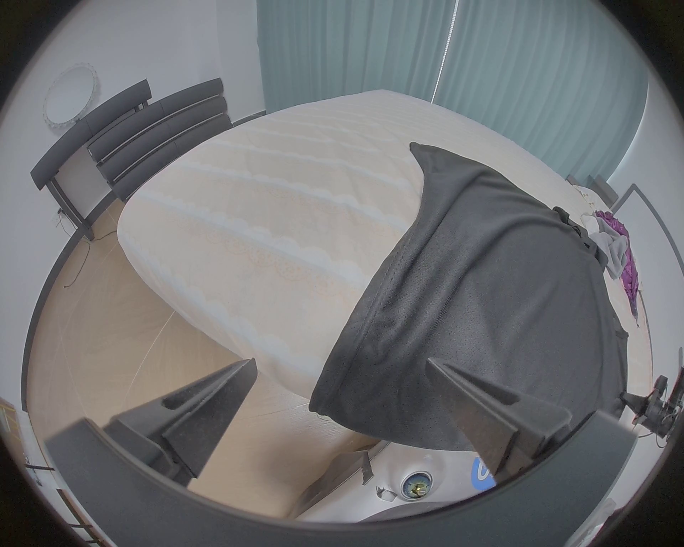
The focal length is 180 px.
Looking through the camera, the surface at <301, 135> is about 28.5 cm away.
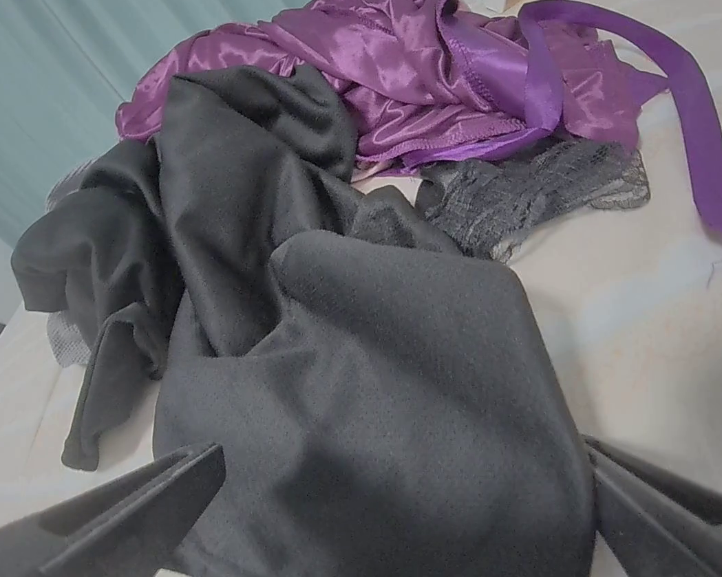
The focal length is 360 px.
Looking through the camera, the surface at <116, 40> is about 106.6 cm away.
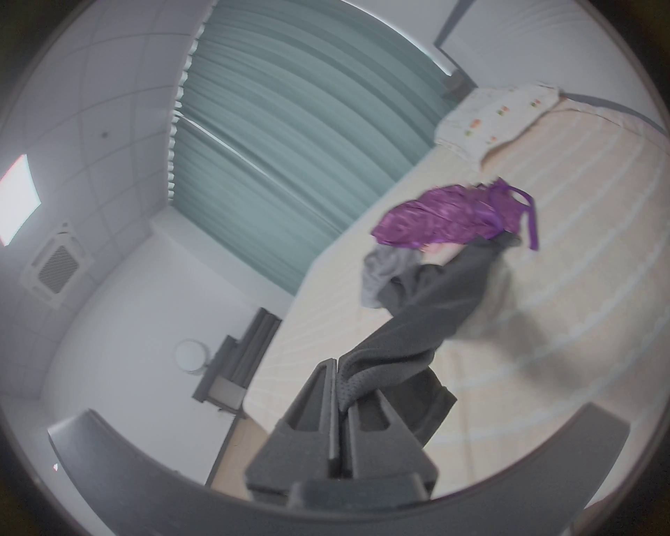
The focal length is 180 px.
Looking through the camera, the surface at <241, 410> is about 194.3 cm away.
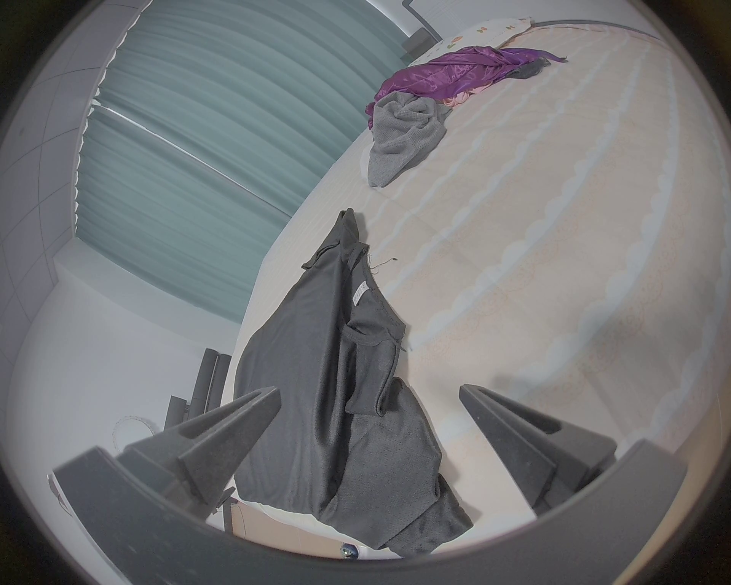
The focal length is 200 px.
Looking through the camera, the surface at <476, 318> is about 14.0 cm away.
